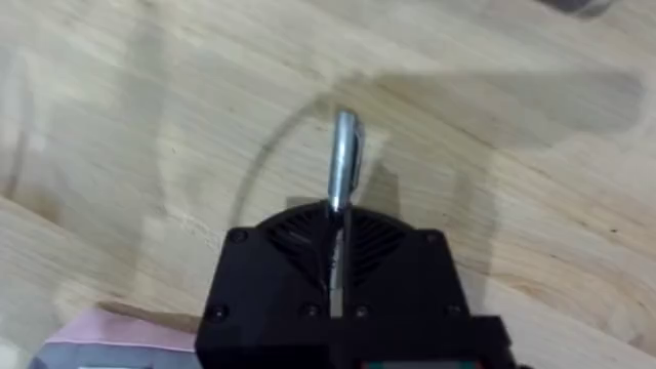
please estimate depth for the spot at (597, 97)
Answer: Around 7.4 in.
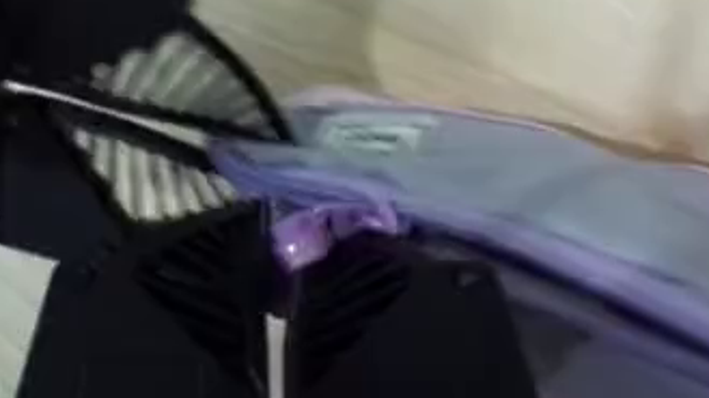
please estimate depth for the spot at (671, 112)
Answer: Around 10.5 in.
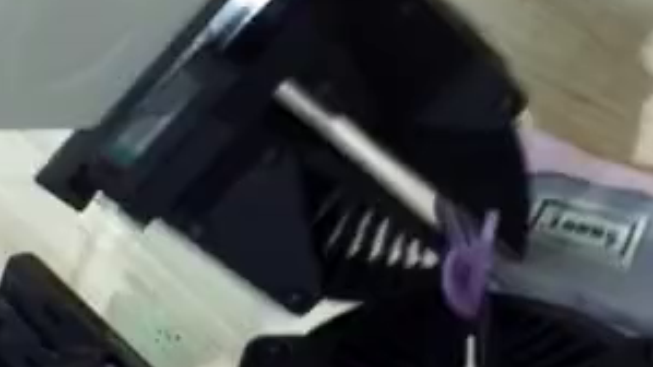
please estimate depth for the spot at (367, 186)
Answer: Around 9.0 in.
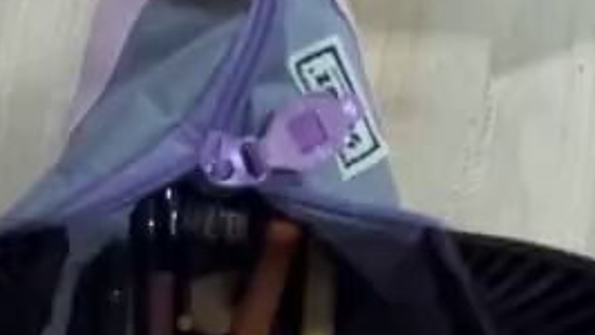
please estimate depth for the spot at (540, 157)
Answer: Around 12.2 in.
